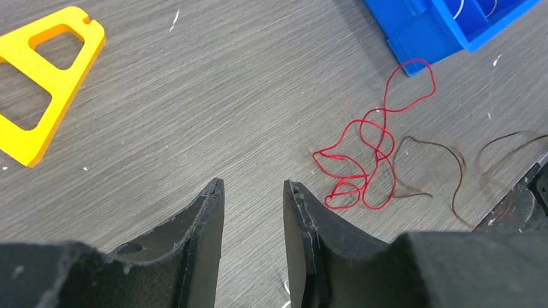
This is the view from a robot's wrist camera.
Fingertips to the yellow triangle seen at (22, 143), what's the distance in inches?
Looks like 8.0 inches.
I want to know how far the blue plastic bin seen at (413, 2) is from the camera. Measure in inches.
I'd say 13.4 inches.
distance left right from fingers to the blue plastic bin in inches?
It comes to 6.4 inches to the right.
